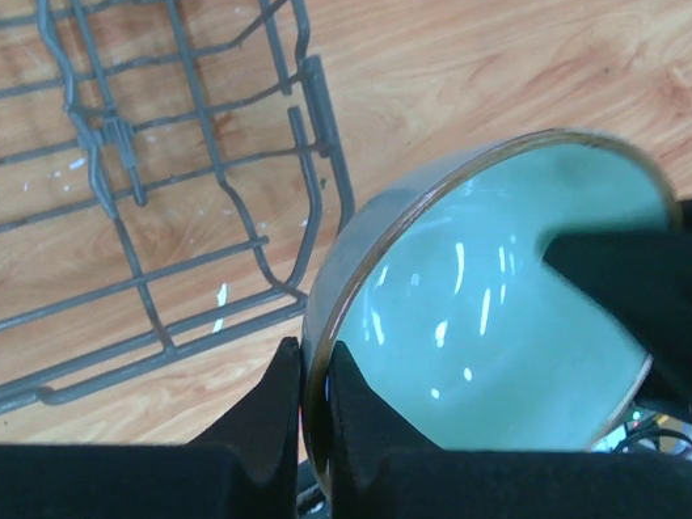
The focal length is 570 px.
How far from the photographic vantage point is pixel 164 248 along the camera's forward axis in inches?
11.69

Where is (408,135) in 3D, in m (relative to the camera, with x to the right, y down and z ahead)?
(0.038, -0.076, 0.353)

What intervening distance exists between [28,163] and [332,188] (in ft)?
0.526

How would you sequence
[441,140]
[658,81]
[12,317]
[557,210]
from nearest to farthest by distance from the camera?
[557,210], [12,317], [441,140], [658,81]

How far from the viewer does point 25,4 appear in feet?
0.841

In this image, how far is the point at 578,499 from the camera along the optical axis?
33 mm

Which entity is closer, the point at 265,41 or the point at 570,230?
the point at 570,230

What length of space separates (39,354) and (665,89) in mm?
466

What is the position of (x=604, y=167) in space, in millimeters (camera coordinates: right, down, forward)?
(65, -23, 147)

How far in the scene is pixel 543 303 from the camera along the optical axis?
18.8 cm

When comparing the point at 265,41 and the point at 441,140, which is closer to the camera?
the point at 265,41

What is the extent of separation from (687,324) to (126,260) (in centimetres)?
24.7

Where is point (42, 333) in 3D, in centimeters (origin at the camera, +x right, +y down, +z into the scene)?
(-15.3, 3.7, 27.5)

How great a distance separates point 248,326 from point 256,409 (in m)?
0.233

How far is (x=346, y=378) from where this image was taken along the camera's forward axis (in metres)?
0.111

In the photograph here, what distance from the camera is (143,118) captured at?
285mm

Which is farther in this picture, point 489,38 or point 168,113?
point 489,38

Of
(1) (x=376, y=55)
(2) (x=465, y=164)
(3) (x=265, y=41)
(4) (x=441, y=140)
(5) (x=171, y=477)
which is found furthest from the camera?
(4) (x=441, y=140)

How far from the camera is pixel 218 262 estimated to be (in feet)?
1.019

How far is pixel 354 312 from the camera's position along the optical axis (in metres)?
0.164

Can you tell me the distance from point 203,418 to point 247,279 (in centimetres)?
8.3

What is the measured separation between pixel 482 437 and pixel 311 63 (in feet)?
0.498

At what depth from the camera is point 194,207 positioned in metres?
0.301
